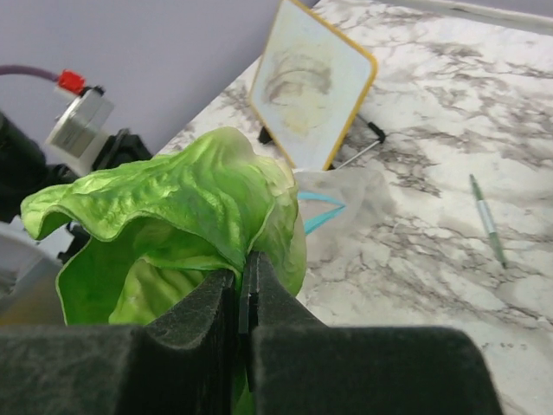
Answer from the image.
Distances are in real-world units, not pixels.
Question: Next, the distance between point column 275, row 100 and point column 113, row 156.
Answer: 0.402 metres

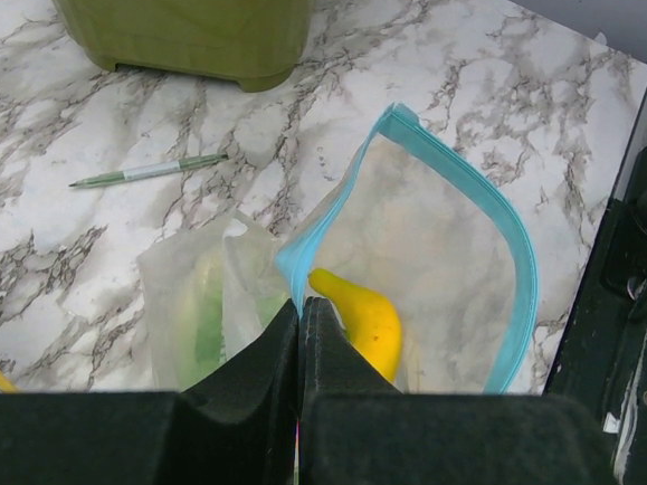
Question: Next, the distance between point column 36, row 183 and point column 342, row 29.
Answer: 0.368 metres

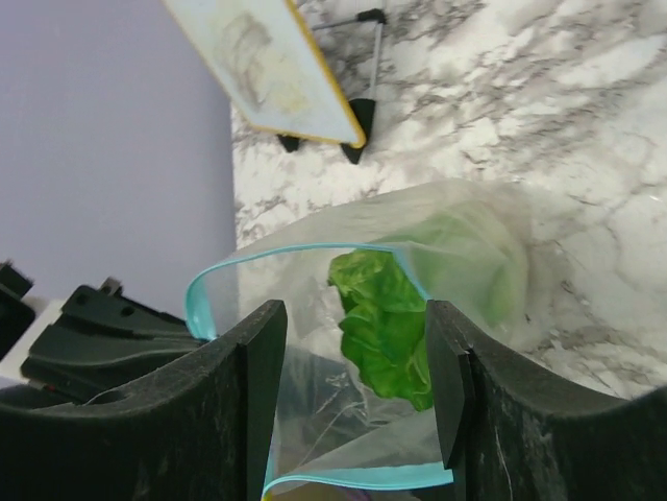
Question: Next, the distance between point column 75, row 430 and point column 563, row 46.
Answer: 0.403 metres

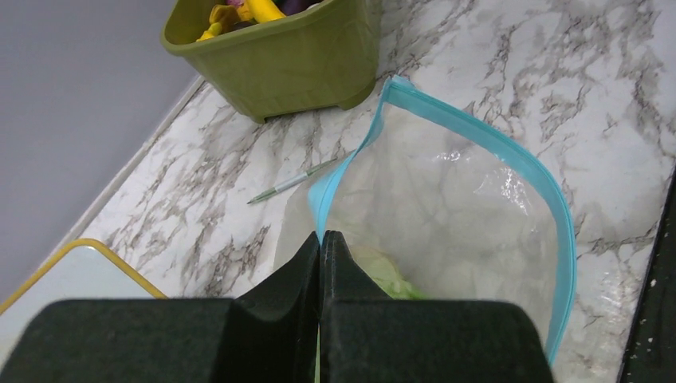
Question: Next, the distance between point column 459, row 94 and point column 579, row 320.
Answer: 0.292 metres

